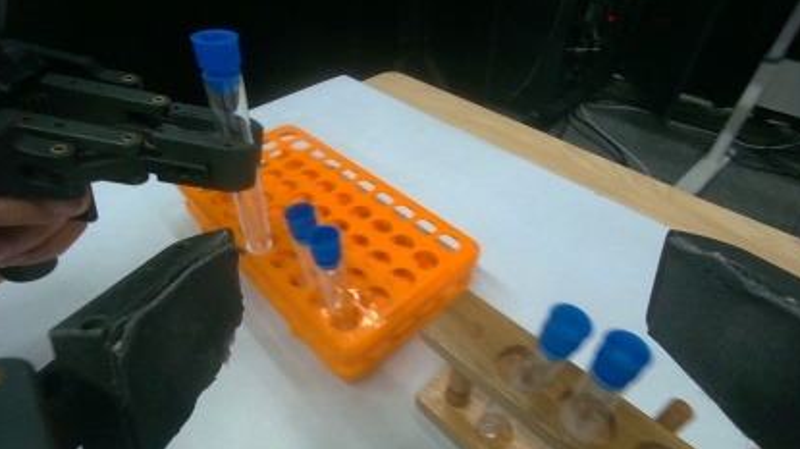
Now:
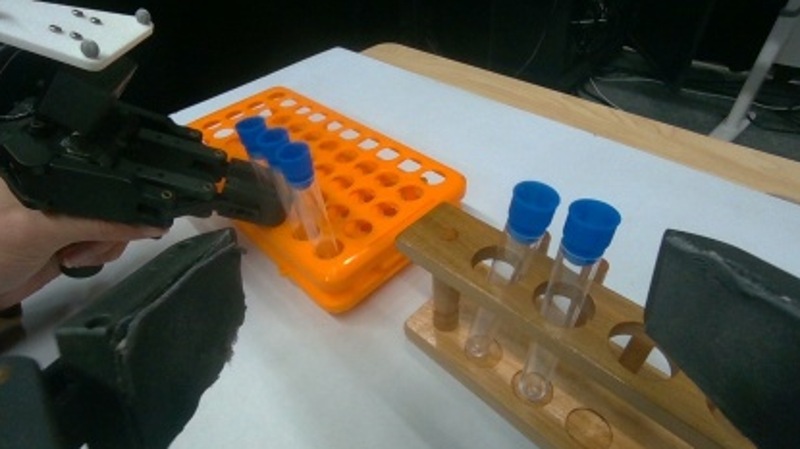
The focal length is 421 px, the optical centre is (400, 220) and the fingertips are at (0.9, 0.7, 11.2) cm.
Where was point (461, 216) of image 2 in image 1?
[485, 310]
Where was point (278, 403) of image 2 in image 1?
out of view
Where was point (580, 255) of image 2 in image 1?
[607, 383]
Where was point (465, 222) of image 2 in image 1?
[489, 317]
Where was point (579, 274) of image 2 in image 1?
[605, 396]
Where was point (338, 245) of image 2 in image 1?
[354, 314]
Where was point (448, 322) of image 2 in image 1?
[460, 401]
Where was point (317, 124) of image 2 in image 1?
[330, 171]
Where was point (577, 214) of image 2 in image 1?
[608, 345]
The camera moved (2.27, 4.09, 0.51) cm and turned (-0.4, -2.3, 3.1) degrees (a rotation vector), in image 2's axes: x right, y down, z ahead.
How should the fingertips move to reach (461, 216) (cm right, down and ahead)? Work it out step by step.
In image 1: (485, 310)
Lens distortion: small
Without the rotation = (485, 310) rotated by (0.4, 2.3, -3.1) degrees = (507, 303)
Parallax in y = 303 - 216 = 87 px
Pixels from centre = 303 - 220 = 83 px
Depth = (focal length · move down - pixels from centre · move ahead) / parallax = (421 · 4.09 - 83 · 0.51) / 87 = (1721.89 - 42.33) / 87 = 1679.56 / 87 = 19.3 cm
Right of the camera = (x - centre x) · depth / focal length = (461 - 400) · 19.3 / 421 = 2.8 cm
Down from the camera = (y - centre y) · depth / focal length = (216 - 220) · 19.3 / 421 = -0.2 cm
From the fingertips = (right, down, depth) - fingertips = (2.8, -0.2, 19.3) - (0.9, 0.7, 11.2) = (1.9, -0.9, 8.1) cm
Would the fingertips close on that exact spot? no
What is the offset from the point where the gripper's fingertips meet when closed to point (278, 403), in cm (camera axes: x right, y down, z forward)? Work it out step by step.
In image 1: out of view, so can't triangulate
Depth ≈ 22.6 cm
Right of the camera = (x - centre x) · depth / focal length = (278 - 400) · 22.6 / 421 = -6.5 cm
Down from the camera = (y - centre y) · depth / focal length = (403 - 220) · 22.6 / 421 = 9.8 cm
From the fingertips = (right, down, depth) - fingertips = (-6.5, 9.8, 22.6) - (0.9, 0.7, 11.2) = (-7.4, 9.1, 11.4) cm
Would the fingertips close on that exact spot? no
